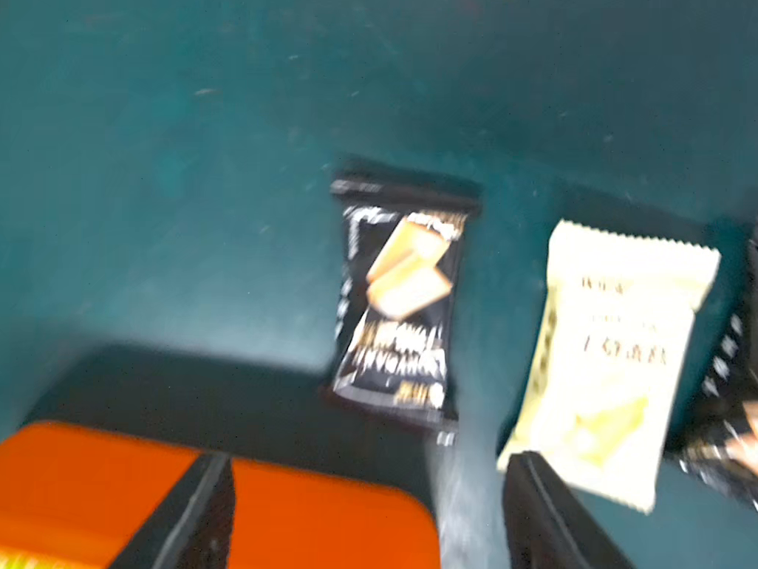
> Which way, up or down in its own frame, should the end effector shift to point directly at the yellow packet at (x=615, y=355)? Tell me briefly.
Move down.
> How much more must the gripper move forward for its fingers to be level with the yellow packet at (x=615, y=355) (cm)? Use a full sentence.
Along the gripper's pointing direction, the yellow packet at (x=615, y=355) lies ahead of the fingertips by 7.4 centimeters.
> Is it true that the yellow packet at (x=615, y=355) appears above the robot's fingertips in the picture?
Yes.
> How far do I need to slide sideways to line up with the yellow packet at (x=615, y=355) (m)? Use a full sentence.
The TCP must translate sideways to align with the yellow packet at (x=615, y=355), by 0.095 meters right.
